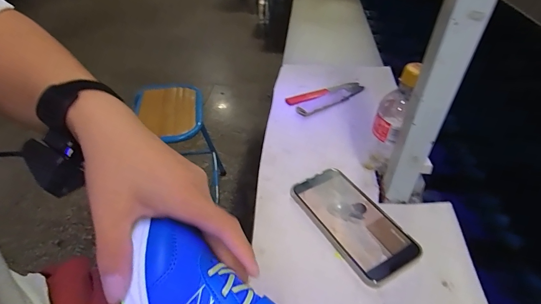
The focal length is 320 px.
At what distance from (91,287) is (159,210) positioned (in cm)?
32.1

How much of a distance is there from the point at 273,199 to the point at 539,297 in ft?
1.172

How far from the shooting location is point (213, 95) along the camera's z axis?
2.070 metres

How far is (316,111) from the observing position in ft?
1.934

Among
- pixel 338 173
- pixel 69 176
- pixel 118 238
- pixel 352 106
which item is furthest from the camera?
pixel 352 106

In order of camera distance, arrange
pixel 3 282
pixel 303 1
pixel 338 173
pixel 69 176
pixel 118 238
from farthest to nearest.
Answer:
pixel 303 1 > pixel 338 173 > pixel 3 282 > pixel 69 176 > pixel 118 238

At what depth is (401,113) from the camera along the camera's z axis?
0.405 meters

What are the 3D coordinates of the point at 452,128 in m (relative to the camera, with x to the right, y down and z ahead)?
(0.378, -0.049, 0.681)

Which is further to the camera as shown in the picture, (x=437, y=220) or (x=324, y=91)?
(x=324, y=91)

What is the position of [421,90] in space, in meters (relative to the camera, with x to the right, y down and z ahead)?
(0.150, -0.061, 0.326)

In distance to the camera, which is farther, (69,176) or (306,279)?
(306,279)

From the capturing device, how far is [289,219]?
417 mm

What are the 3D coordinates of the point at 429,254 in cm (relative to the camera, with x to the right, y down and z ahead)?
(17.9, 11.5, 36.8)

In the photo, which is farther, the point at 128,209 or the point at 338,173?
the point at 338,173

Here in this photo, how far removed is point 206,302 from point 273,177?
249mm

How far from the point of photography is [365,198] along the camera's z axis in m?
0.424

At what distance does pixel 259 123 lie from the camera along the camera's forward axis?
6.417 feet

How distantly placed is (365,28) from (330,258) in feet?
2.625

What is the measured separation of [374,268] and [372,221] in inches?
2.44

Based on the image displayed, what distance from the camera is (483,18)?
10.96 inches

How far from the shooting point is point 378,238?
0.380m

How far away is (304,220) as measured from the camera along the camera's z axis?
41.5 cm

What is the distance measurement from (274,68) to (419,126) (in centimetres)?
201.1
